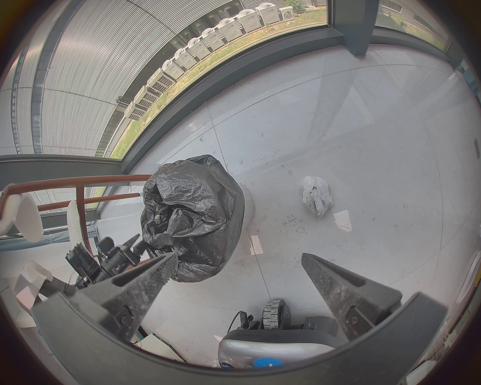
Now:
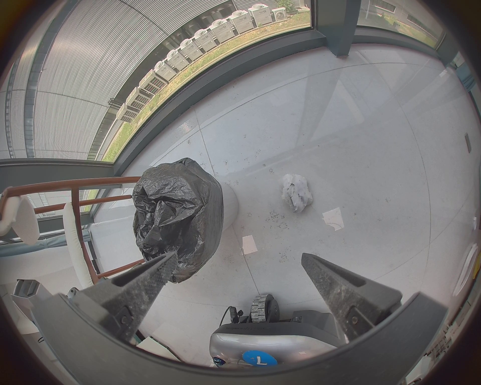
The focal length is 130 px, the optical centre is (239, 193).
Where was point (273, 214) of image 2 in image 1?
[291, 218]
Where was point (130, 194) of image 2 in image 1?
[138, 192]
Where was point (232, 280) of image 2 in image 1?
[243, 284]
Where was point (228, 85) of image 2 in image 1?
[243, 81]
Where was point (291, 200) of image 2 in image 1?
[314, 205]
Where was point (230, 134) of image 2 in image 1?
[246, 132]
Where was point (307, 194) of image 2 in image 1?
[328, 198]
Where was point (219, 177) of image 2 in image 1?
[233, 177]
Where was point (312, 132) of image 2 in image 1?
[332, 133]
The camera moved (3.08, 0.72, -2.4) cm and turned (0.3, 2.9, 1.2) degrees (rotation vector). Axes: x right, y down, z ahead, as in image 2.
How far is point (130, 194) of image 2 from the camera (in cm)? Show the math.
Same point in image 1: (138, 192)
Lens distortion: too large to triangulate
Estimated depth ≈ 72.0 cm
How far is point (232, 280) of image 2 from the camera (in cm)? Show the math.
Same point in image 1: (243, 284)
Lens distortion: too large to triangulate
Estimated depth ≈ 48.7 cm
